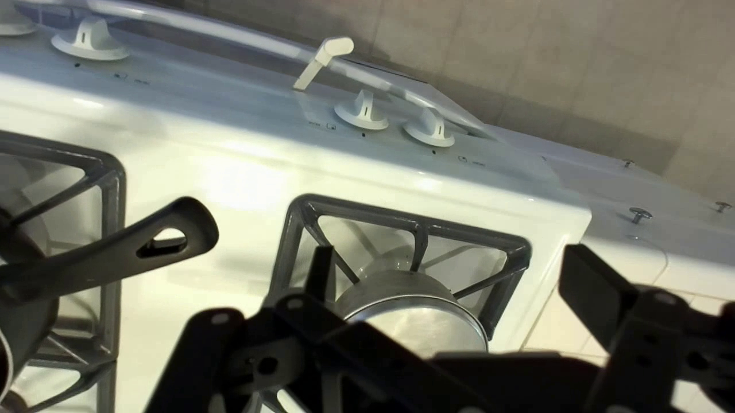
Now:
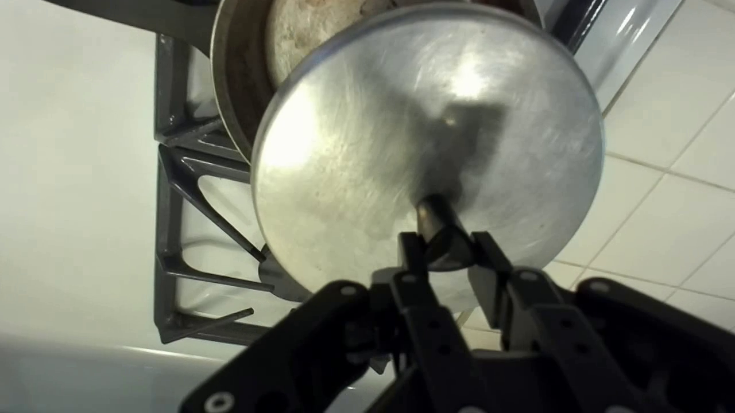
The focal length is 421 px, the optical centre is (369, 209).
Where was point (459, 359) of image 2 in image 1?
on the gripper
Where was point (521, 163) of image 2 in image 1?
out of view
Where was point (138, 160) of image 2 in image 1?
hidden
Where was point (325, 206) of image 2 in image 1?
out of view
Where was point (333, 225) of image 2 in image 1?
out of view
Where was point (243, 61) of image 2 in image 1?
hidden
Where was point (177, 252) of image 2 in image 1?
out of view
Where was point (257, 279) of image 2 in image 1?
out of view
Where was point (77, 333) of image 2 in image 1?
out of view
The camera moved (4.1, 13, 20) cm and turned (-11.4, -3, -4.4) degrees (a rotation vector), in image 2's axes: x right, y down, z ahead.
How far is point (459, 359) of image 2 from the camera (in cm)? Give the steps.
Same point in image 1: it moves with the camera, so can't triangulate
Estimated depth ~ 8.6 cm
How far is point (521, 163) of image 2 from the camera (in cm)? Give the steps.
Same point in image 1: out of view, so can't triangulate
Estimated depth ~ 17.0 cm
